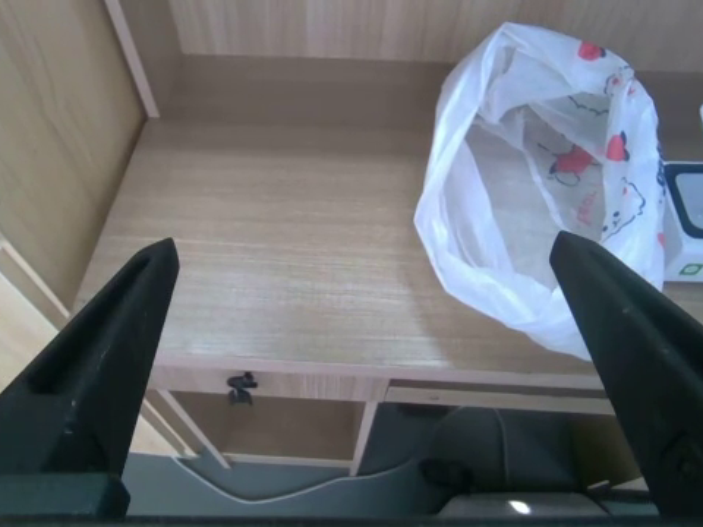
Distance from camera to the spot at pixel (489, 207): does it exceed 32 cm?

yep

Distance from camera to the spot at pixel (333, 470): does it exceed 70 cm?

yep

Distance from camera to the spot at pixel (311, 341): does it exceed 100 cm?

nope

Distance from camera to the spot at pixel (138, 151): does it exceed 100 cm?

nope

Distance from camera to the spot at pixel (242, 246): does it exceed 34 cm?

yep

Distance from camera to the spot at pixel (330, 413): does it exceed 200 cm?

nope

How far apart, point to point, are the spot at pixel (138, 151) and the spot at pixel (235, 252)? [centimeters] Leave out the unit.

20.3

